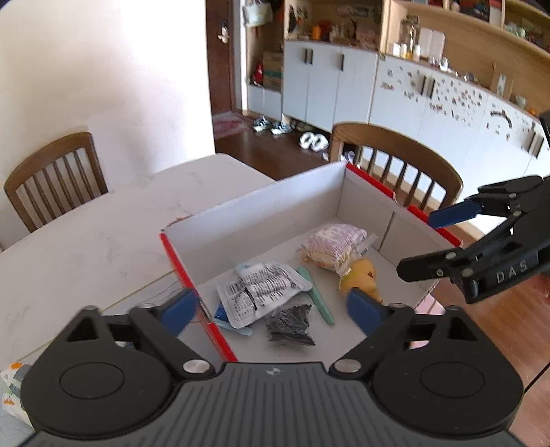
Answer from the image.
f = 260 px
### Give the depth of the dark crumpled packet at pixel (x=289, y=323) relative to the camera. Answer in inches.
Around 10.4 inches

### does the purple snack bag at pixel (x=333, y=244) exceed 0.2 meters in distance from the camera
Yes

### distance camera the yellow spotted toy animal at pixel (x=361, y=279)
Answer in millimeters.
Around 281 millimeters

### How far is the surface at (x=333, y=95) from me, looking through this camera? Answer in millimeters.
Around 1895 millimeters

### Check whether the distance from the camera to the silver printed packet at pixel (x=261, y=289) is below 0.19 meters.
No

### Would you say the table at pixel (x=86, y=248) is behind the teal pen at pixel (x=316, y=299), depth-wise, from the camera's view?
Yes

